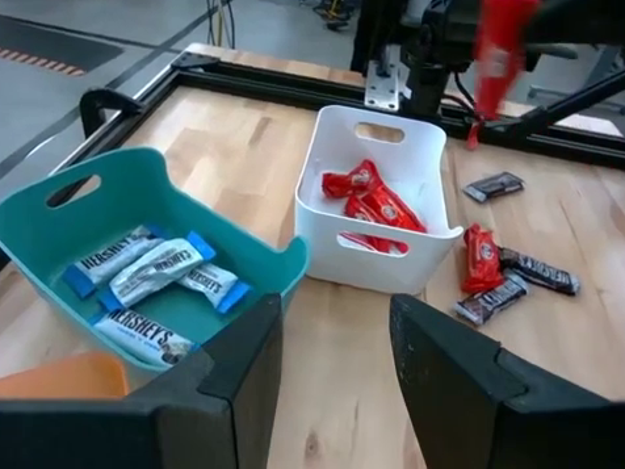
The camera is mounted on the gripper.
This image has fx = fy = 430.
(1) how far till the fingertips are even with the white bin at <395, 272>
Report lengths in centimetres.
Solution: 23.0
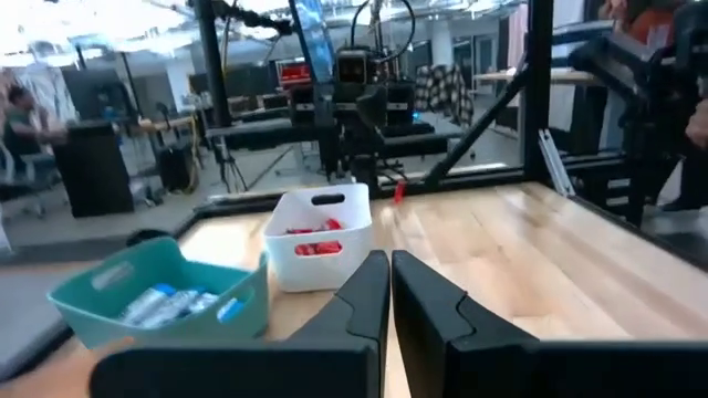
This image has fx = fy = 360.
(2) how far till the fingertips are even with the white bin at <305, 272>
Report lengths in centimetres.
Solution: 28.4
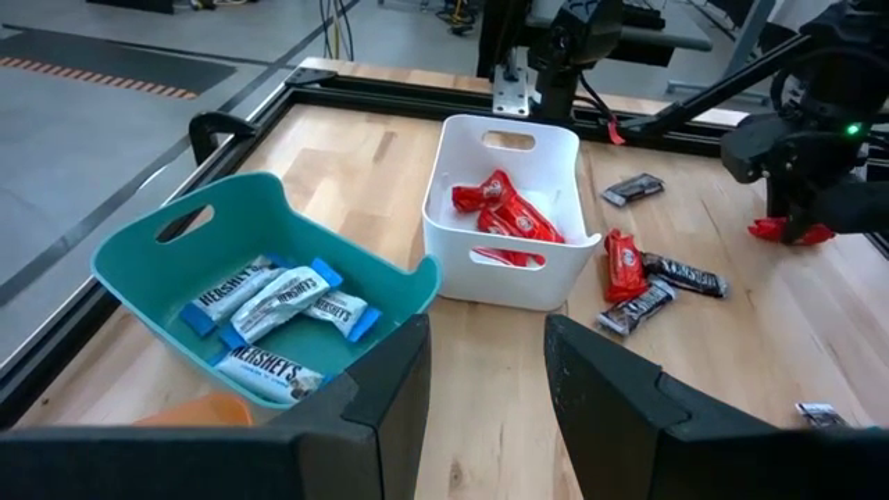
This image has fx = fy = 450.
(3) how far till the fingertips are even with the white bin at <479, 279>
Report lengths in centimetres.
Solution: 23.5
